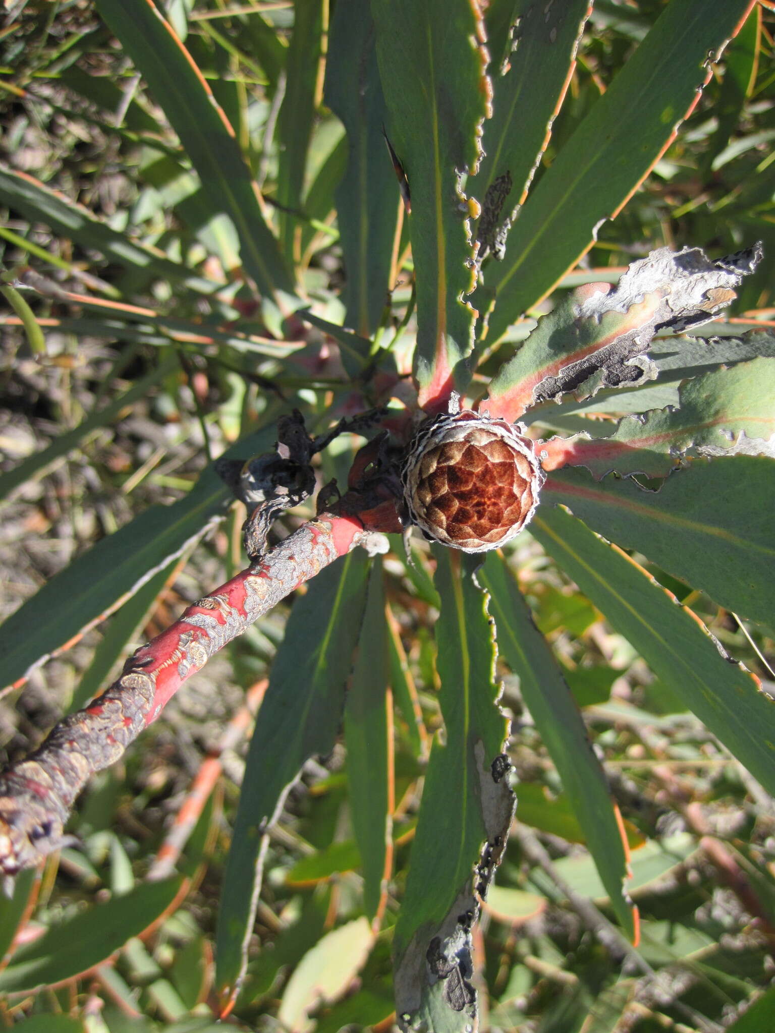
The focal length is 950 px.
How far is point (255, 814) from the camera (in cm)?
21.9
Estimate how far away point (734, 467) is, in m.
0.157
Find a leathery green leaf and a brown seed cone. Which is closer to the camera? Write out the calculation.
Leathery green leaf: pixel (287, 741), depth ≈ 22.2 cm
Brown seed cone: pixel (471, 481), depth ≈ 15.2 cm
Depths: 15.2 < 22.2
Closer to the camera: brown seed cone
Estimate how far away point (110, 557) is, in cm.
22.0
